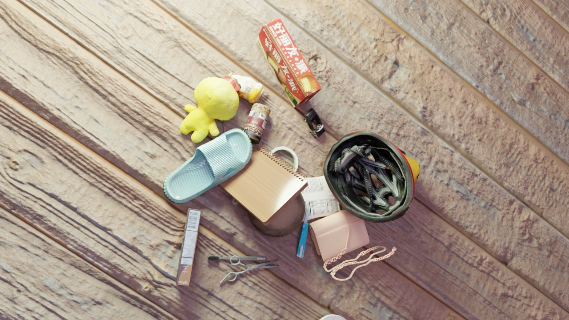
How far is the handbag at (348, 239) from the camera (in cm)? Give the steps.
Edge pixels: (335, 279), (394, 246)
Actual span across the view ≈ 18.8 cm
Span in the image = √((394 - 335)² + (279 - 246)²) = 68 px
Focal length ≈ 410 px
Distance = focal length · actual span / span in the image = 410 · 18.8 / 68 = 113.4 cm
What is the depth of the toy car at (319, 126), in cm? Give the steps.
Edge pixels: (307, 110), (320, 135)
Actual span across the view ≈ 8.4 cm
Span in the image = √((320 - 307)² + (135 - 110)²) = 28 px
Distance = focal length · actual span / span in the image = 410 · 8.4 / 28 = 123.0 cm
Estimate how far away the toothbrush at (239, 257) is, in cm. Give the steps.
Edge pixels: (207, 257), (267, 258)
Actual span across the view ≈ 16.5 cm
Span in the image = √((267 - 207)² + (258 - 257)²) = 60 px
Distance = focal length · actual span / span in the image = 410 · 16.5 / 60 = 112.8 cm
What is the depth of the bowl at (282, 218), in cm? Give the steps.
Edge pixels: (251, 222), (304, 202)
Actual span across the view ≈ 15.7 cm
Span in the image = √((304 - 251)² + (222 - 202)²) = 57 px
Distance = focal length · actual span / span in the image = 410 · 15.7 / 57 = 112.9 cm
